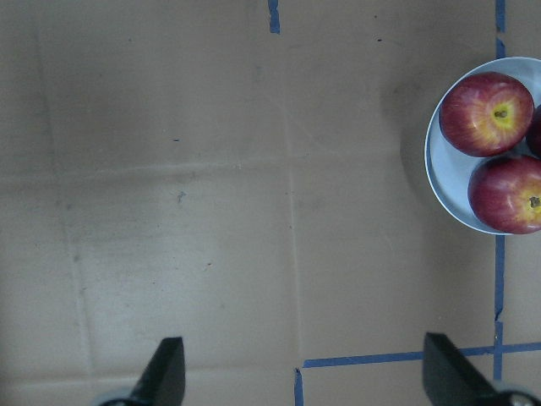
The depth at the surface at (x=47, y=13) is 40.4 cm.
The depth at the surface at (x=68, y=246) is 43.9 cm.
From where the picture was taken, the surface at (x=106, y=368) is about 45.9 cm away.
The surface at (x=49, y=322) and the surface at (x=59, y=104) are 24.7 cm apart.
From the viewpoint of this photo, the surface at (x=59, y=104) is 41.7 cm away.
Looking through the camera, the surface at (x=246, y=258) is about 44.2 cm away.
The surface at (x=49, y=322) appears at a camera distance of 45.1 cm.
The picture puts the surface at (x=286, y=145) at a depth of 42.5 cm.
